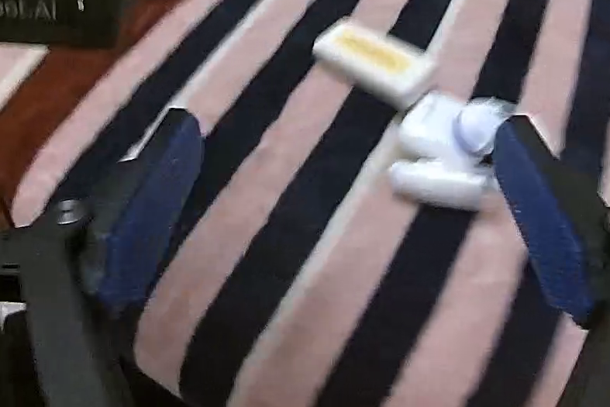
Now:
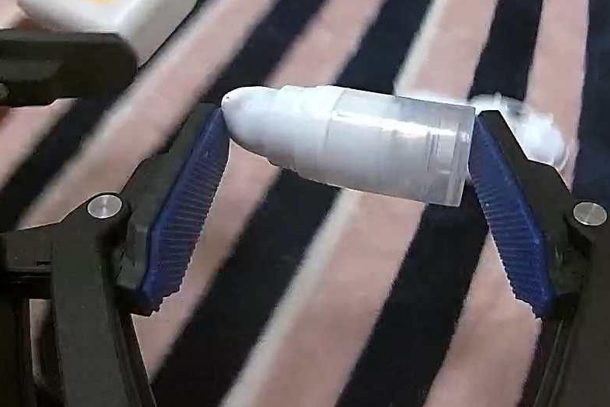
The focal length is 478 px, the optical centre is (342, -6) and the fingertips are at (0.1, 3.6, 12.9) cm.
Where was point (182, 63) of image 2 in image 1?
[226, 65]
